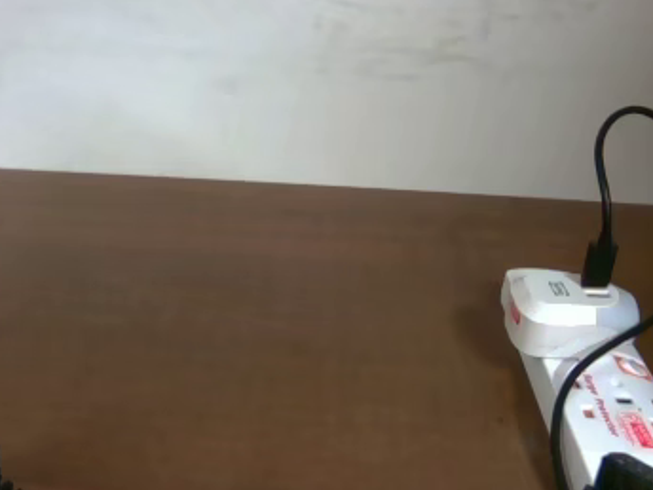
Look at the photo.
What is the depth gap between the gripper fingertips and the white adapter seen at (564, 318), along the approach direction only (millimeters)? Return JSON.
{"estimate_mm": 227}

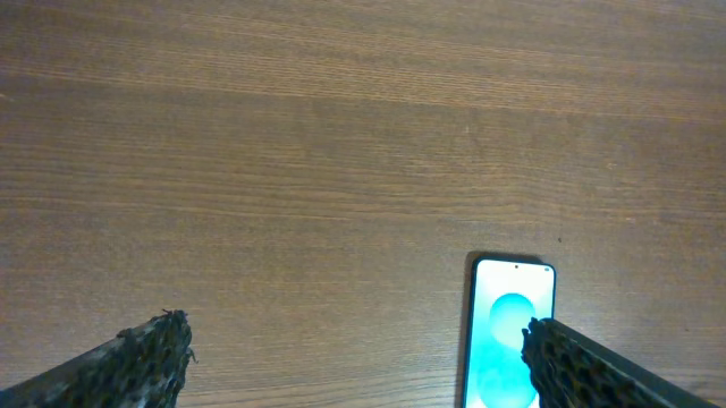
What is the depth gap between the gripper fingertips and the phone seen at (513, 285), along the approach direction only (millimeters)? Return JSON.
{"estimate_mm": 188}

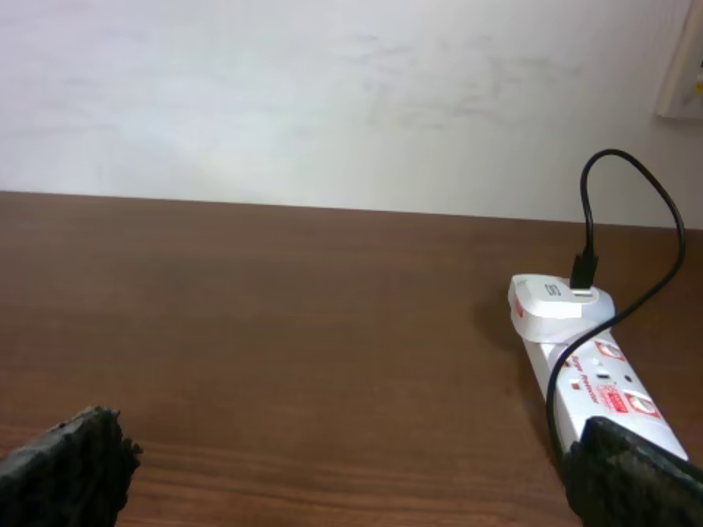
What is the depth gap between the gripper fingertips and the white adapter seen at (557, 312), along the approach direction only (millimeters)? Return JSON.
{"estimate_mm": 227}

